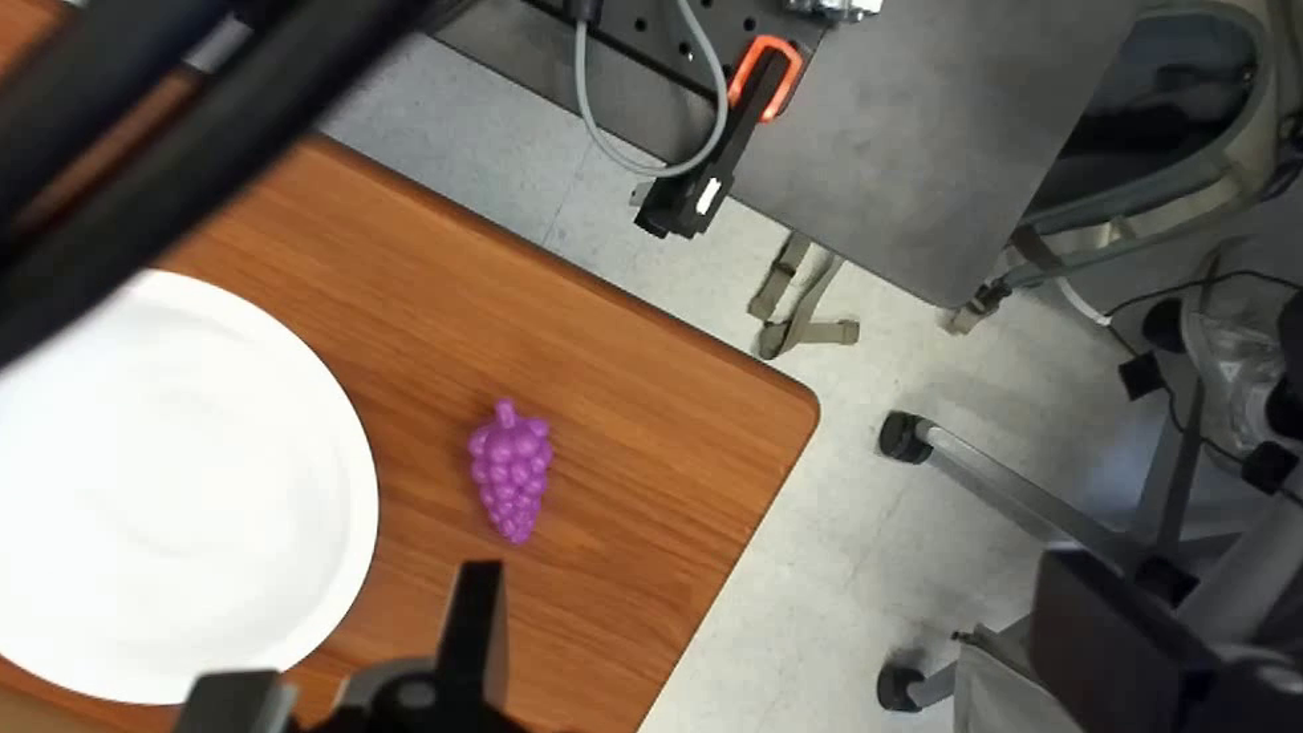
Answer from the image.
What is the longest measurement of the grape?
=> Estimated 65 millimeters.
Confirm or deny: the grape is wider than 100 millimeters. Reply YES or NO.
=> NO
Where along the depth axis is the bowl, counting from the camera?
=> 509 millimeters or so.
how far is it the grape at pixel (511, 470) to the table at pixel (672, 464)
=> That's roughly 96 millimeters.
